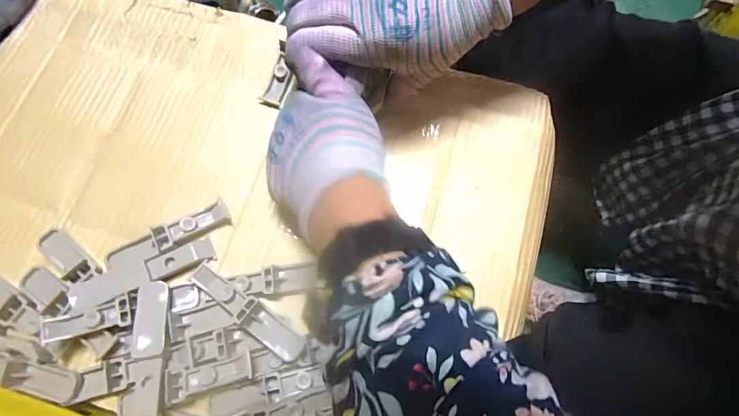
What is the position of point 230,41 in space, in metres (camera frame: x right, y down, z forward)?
(-0.129, -0.155, 0.369)

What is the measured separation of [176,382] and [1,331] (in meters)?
0.134

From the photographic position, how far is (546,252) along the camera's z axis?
585 mm

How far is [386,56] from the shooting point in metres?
0.273

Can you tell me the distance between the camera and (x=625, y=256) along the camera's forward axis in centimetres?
38.8

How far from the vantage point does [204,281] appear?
11.65 inches

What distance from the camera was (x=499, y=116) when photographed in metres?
0.349

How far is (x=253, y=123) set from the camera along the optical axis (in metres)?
0.351

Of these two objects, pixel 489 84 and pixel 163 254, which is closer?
pixel 163 254

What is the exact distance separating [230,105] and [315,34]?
128 millimetres

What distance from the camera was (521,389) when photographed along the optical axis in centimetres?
15.3

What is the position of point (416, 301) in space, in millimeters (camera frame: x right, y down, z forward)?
(21, 40, 172)

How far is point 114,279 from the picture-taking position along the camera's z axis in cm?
29.3

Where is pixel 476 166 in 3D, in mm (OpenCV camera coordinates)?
(95, -37, 353)

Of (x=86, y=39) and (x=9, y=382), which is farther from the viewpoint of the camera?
(x=86, y=39)

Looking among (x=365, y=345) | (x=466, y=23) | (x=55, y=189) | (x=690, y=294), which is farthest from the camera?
(x=55, y=189)

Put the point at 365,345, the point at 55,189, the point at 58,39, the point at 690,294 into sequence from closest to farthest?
the point at 365,345 < the point at 690,294 < the point at 55,189 < the point at 58,39

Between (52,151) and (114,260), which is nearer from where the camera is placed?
(114,260)

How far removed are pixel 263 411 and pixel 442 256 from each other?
0.167 m

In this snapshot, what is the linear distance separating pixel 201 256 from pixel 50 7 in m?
0.289

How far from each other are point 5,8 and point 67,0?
5.5 cm

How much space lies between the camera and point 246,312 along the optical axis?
0.281 metres

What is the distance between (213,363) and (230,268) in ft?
0.224
